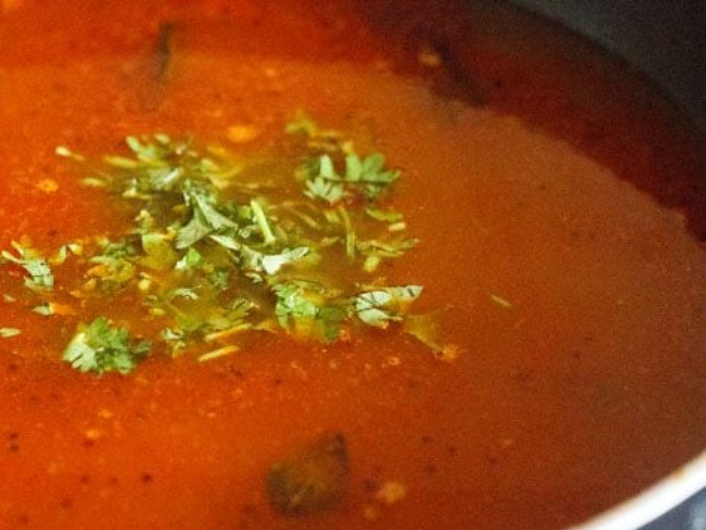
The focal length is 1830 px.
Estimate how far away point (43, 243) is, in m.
0.414
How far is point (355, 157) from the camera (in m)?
0.441
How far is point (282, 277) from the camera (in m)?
0.400
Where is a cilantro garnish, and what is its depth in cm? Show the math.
Pixel: (228, 247)
Edge pixels: (26, 280), (404, 221)
Size in pixels = sqrt((404 - 26)**2 + (280 - 221)**2) = 383 px
Physical size ~ 8.5 cm
Distance from the camera = focal length * physical size / size in pixels = 1830 * 8.5 / 383 = 40.6 cm
